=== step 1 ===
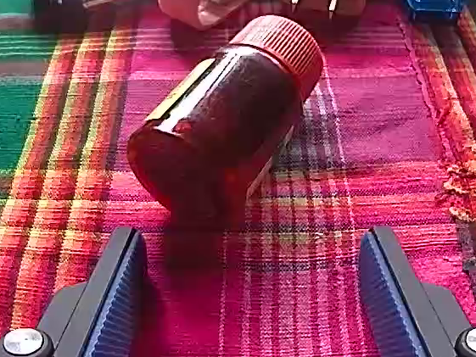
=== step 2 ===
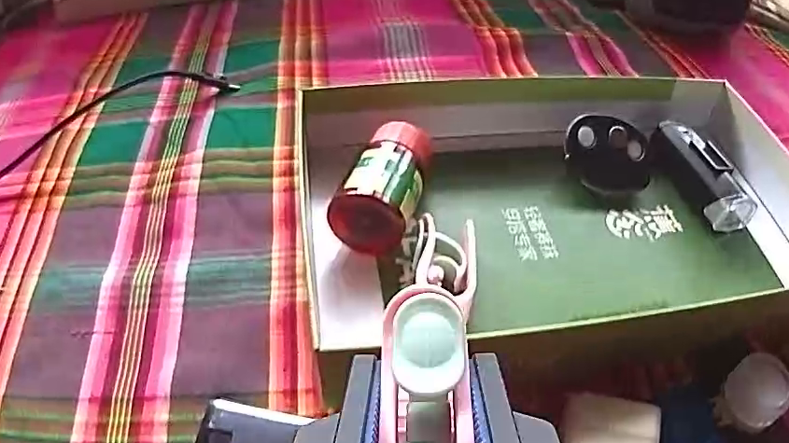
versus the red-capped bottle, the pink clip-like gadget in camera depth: closer
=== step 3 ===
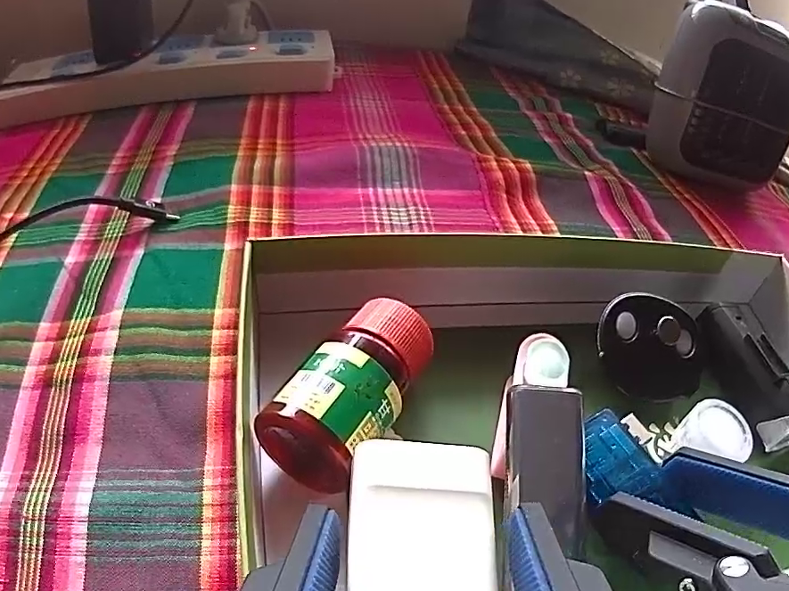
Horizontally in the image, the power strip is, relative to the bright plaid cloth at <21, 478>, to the right.
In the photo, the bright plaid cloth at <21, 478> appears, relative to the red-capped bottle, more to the left.
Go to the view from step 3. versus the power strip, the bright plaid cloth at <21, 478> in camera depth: closer
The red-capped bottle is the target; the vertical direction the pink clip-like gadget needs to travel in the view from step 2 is up.
